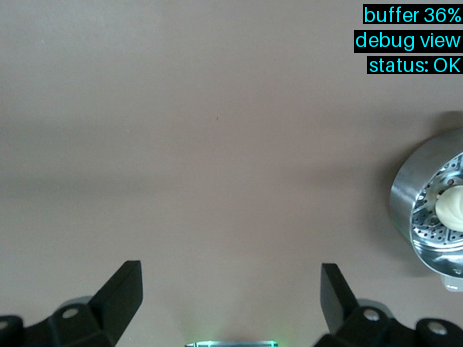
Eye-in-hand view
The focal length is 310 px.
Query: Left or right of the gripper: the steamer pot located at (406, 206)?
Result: right
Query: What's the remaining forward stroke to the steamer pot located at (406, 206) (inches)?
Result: 12
